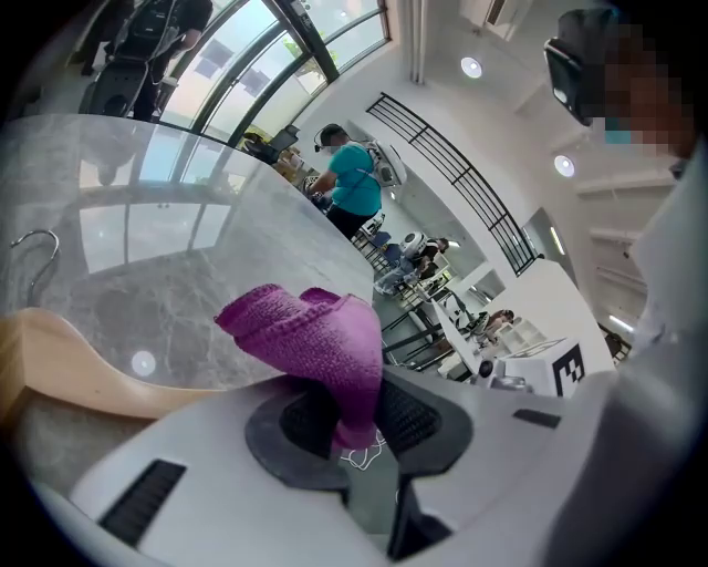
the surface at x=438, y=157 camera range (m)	3.4
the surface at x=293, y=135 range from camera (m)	2.3
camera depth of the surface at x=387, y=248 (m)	4.1
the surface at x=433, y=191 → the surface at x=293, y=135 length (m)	3.4
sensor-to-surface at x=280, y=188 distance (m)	0.5
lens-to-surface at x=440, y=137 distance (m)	3.3
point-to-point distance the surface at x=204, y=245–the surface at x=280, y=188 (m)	0.4
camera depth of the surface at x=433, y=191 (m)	3.7
